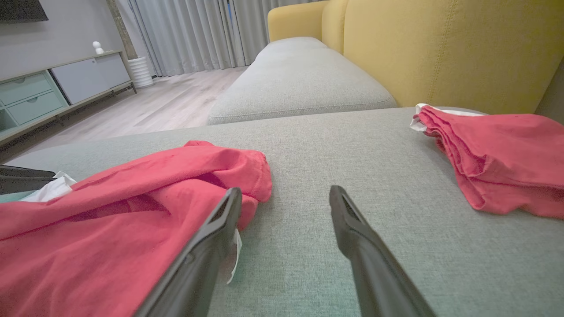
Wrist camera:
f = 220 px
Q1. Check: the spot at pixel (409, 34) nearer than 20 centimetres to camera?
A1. No

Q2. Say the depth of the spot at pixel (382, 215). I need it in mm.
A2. 192 millimetres

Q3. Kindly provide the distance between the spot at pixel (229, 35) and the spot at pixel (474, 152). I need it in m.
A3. 3.759 metres

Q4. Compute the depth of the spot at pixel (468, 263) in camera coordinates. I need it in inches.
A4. 6.0 inches

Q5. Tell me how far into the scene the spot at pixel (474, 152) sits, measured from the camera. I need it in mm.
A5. 193 millimetres

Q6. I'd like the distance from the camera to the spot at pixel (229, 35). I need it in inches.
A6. 125.3 inches

